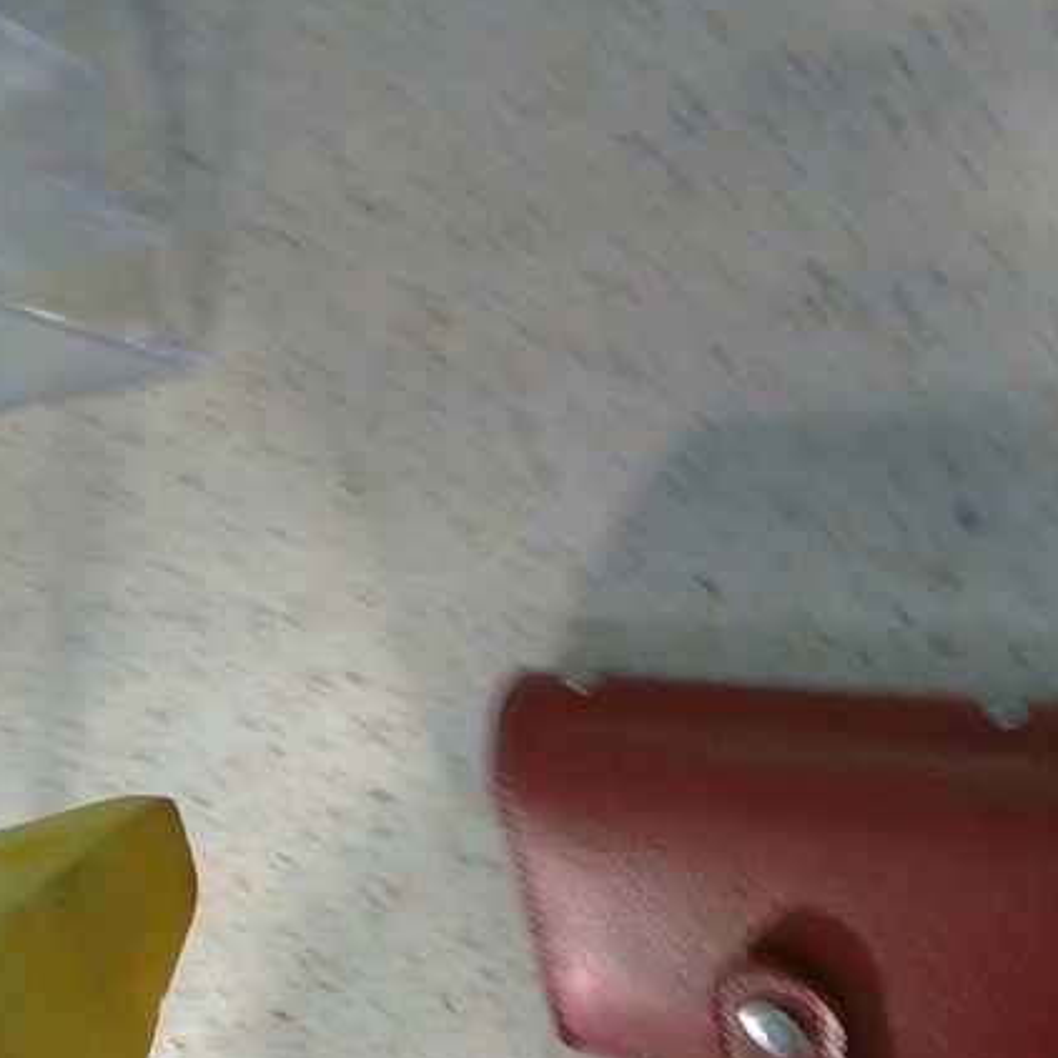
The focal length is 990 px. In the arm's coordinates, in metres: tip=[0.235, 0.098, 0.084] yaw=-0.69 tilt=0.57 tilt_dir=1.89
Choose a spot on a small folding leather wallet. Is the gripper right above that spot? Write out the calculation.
Small folding leather wallet: pixel (780, 878)
Where the gripper would land: (869, 620)
Error right in the image ≈ -0.006 m
Error up in the image ≈ -0.036 m
Image right, in the arm's axes = (cos(yaw), sin(yaw)) = (cos(-0.69), sin(-0.69)) = (0.771, -0.637)
Image up, in the arm's axes = (-sin(yaw), cos(yaw)) = (0.637, 0.771)
Move = error right × image right + error up × image up = -0.006 × (0.771, -0.637) + (-0.036) × (0.637, 0.771) = (-0.028, -0.024) m
Target = tip + move = (0.235, 0.098) + (-0.028, -0.024) = (0.207, 0.074) m
Distance to move = √((-0.028)² + (-0.024)²) = 0.037 m
Lined up (within 0.02 m)? 0.037 ≥ 0.02, so no
